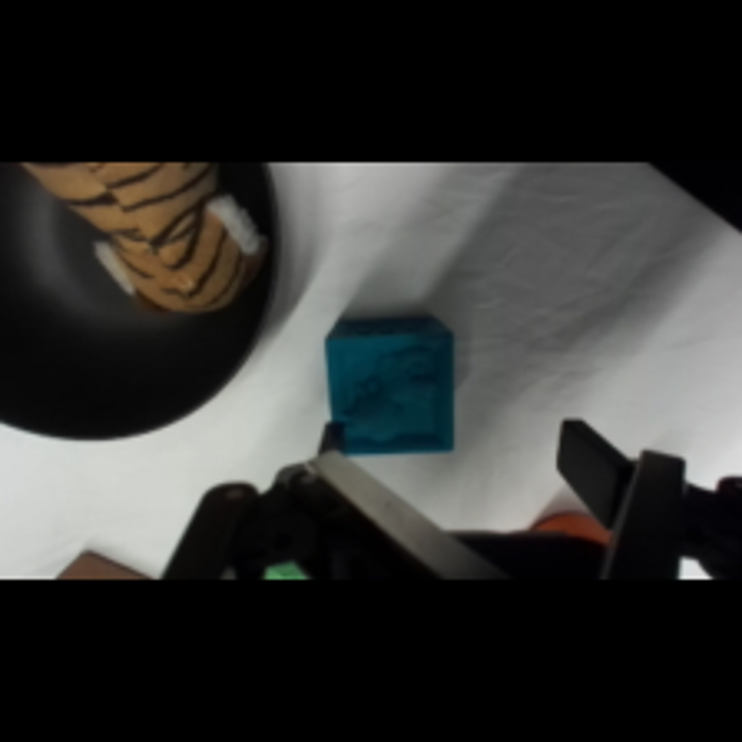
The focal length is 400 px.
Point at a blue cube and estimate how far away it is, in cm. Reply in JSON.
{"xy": [389, 379], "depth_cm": 17.8}
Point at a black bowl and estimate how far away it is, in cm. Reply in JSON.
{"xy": [77, 359], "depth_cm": 20.6}
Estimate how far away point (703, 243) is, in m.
0.211
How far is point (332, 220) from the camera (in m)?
0.209
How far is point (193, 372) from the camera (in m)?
0.191
